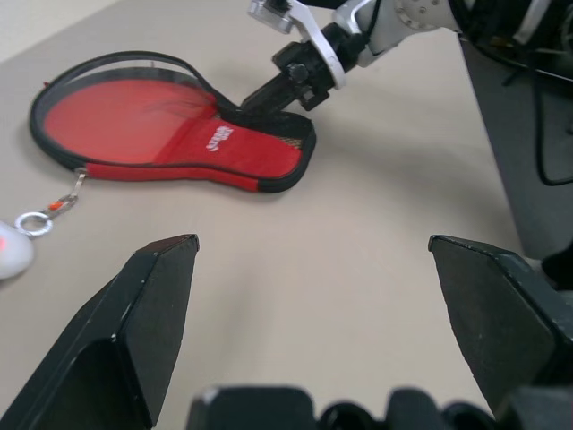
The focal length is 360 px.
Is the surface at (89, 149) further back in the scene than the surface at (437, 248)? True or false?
true
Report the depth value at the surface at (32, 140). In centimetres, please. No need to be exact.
32 cm
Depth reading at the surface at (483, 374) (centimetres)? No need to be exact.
8 cm
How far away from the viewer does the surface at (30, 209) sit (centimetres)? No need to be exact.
26 cm
